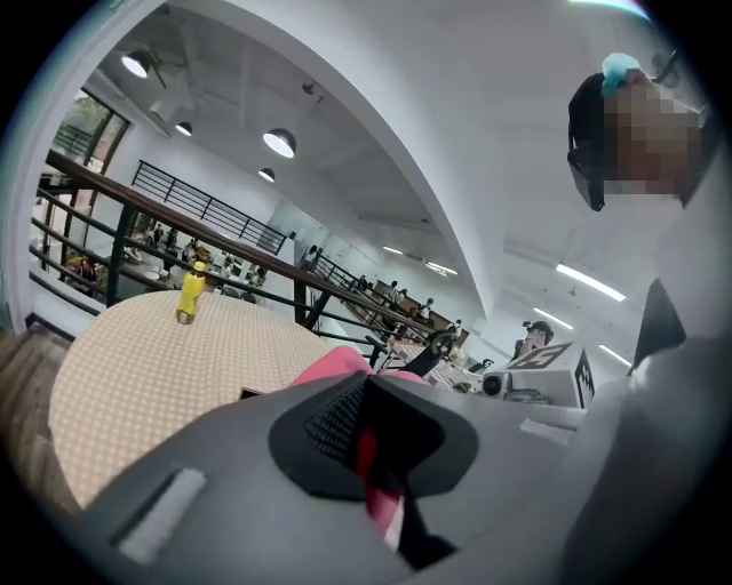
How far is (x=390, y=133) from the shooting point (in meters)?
1.10

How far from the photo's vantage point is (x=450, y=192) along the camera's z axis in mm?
1769

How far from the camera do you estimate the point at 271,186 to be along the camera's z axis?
5.39m

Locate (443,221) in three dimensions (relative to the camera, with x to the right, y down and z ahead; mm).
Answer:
(966, -867, 1989)

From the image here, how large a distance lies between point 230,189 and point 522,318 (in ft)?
38.19

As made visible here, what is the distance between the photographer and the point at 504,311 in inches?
218.80

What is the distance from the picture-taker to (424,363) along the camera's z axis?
1.05 m

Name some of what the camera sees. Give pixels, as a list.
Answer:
- yellow bottle (188, 295)

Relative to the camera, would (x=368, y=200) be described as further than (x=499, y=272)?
Yes

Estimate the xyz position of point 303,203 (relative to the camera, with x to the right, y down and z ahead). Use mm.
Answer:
(-2520, -3444, 6279)

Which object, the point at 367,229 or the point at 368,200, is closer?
the point at 368,200

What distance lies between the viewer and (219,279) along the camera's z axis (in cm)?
89.2

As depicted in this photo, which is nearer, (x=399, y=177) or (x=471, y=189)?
(x=471, y=189)

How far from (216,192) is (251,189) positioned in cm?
126.9

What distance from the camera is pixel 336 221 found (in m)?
7.45

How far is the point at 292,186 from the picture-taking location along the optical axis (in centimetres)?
569.9

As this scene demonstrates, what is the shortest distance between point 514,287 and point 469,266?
4378 millimetres

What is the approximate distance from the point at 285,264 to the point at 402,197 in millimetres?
4730
